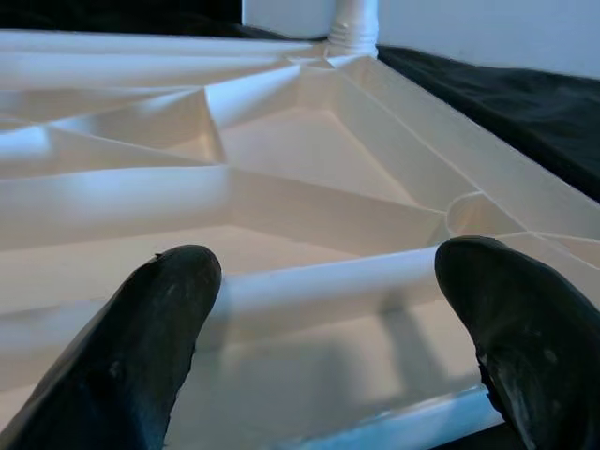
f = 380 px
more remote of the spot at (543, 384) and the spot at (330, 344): The spot at (330, 344).
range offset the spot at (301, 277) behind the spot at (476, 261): 0.039 metres.
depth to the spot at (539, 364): 0.066 metres.
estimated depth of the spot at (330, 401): 0.117 metres.
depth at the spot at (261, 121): 0.270 metres.
